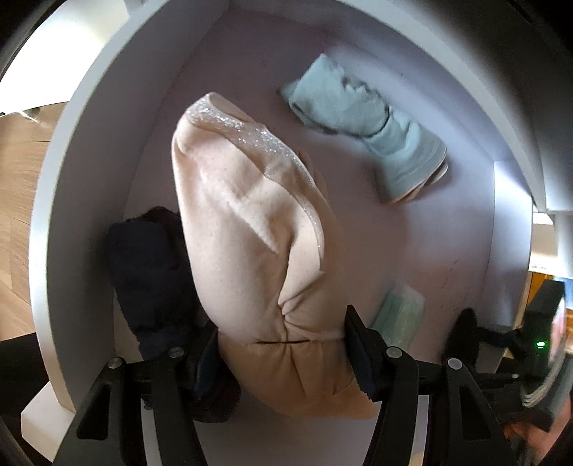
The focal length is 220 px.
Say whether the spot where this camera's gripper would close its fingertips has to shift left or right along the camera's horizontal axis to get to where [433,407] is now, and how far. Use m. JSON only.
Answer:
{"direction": "right", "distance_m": 0.054}

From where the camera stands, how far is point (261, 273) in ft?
0.25

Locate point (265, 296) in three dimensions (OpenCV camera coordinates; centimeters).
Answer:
(-0.7, 1.8, 7.9)

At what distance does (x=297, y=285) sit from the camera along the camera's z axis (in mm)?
78

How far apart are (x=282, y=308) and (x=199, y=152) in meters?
0.07

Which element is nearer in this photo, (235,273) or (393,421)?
(393,421)

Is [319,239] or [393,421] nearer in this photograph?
[393,421]

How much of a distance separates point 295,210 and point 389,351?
0.07 m

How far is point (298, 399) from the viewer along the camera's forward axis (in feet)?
0.27

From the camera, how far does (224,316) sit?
0.267 ft

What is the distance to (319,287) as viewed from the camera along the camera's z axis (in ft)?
0.27

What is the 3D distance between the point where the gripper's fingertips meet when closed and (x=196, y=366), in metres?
0.07

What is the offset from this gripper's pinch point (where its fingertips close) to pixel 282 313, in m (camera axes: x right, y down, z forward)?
(-0.001, -0.010, -0.048)

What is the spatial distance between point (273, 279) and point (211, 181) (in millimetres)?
41

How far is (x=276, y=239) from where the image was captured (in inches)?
2.97

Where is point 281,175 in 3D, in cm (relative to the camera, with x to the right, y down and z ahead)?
(-0.1, -2.6, 7.4)

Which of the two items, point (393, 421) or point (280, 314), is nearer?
point (393, 421)

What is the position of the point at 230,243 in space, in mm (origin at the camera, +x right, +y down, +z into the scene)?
(-19, -2, 75)

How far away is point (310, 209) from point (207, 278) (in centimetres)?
4.6

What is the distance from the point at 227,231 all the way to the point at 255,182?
19 mm

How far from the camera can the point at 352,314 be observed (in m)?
0.10

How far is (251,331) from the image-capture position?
82mm

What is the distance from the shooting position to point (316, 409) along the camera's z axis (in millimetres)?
84
